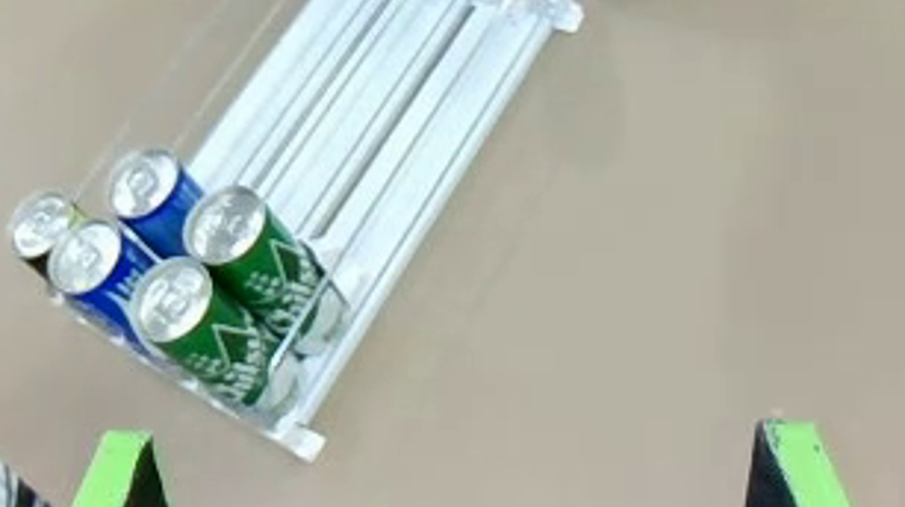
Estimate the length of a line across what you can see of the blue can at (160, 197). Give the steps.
Physical span ≈ 4.6 cm
Opposite edges: (129, 229), (183, 175)
Span in pixels = √((183 - 129)² + (229 - 175)²) = 76 px
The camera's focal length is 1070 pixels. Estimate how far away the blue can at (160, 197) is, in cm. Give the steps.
Distance from the camera = focal length × physical span / span in pixels = 1070 × 4.6 / 76 = 64.8 cm
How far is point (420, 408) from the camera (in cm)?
64.6
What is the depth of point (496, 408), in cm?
63.3
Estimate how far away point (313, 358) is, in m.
0.667
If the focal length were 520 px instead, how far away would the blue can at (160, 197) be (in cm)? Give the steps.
Distance from the camera = focal length × physical span / span in pixels = 520 × 4.6 / 76 = 31.5 cm
